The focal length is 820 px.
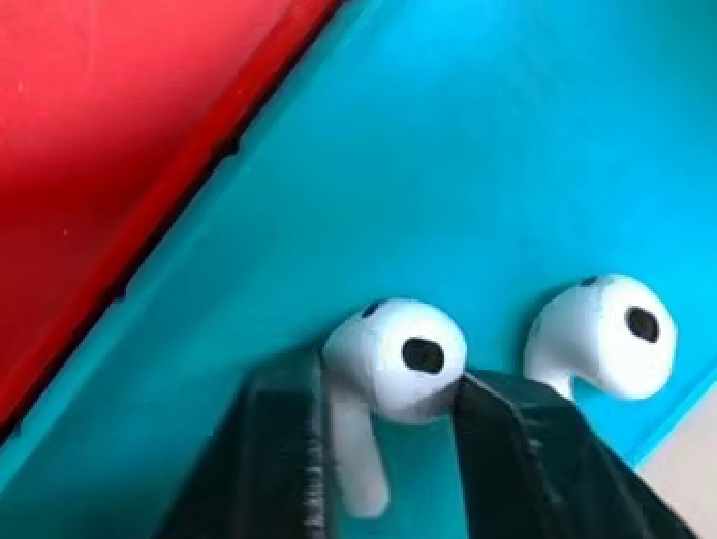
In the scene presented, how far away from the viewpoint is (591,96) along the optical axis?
115 millimetres

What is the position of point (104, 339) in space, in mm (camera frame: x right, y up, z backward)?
(-27, -8, -86)

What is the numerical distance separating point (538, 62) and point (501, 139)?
1.1 centimetres

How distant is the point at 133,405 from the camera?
100mm

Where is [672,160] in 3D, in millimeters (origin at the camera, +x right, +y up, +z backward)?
(45, 16, -119)

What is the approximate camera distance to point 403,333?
9.4 cm

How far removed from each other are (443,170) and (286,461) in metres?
0.054

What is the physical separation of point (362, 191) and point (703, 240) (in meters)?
0.053

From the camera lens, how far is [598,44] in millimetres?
113

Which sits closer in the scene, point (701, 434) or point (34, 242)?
point (34, 242)

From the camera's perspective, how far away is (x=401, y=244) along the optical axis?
11.1 centimetres

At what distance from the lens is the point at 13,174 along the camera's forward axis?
9.5 cm

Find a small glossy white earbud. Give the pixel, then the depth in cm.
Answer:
[397, 360], 9.3 cm

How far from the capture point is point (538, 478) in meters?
0.073

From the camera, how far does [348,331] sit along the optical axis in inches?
3.82

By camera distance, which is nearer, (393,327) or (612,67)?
(393,327)

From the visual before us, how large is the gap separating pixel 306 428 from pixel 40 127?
0.162ft
